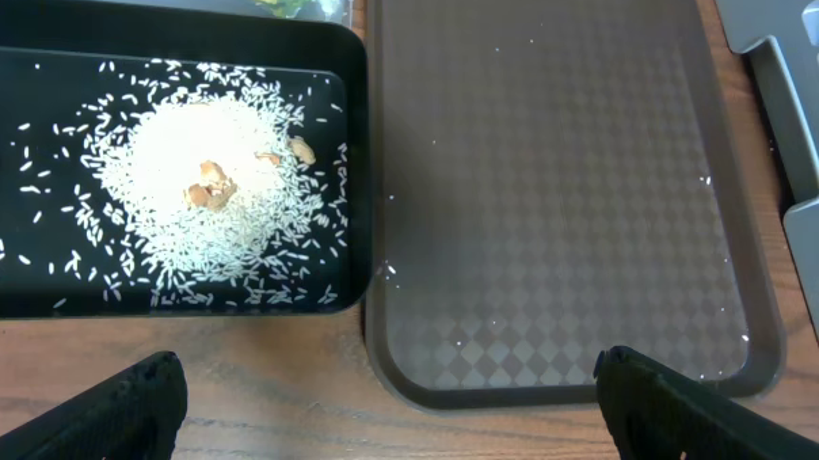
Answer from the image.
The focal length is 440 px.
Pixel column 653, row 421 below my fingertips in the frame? Yes
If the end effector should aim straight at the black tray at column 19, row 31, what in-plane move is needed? Left by 23.3 centimeters and up by 5.6 centimeters
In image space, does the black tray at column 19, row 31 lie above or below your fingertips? Above
